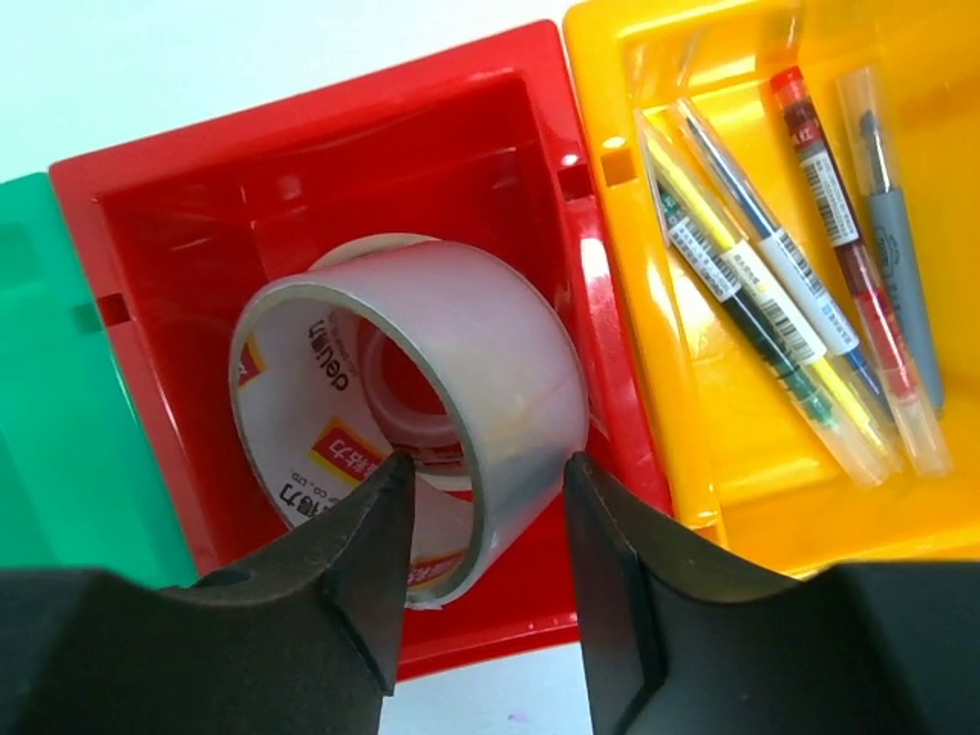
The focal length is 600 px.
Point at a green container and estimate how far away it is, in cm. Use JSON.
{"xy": [83, 493], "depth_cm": 22.8}
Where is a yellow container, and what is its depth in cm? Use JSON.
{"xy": [757, 483], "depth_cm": 21.4}
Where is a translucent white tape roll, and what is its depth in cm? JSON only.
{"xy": [464, 314], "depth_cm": 12.8}
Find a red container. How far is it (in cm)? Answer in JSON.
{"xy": [454, 144], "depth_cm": 17.4}
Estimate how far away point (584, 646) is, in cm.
11.6
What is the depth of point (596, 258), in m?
0.133
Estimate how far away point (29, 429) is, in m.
0.224
